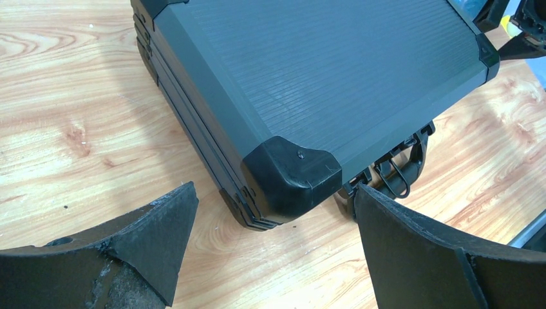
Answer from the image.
What is the remaining forward travel for the fingers to reach the black corner cap @ 292,173? Roughly 16 mm
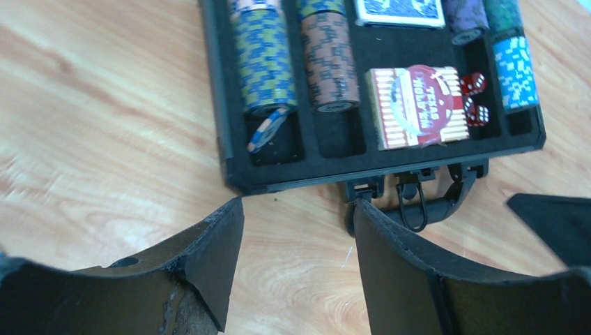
What is the remaining forward travel for the fingers to reach the blue-white chip @ 267,129? Roughly 70 mm
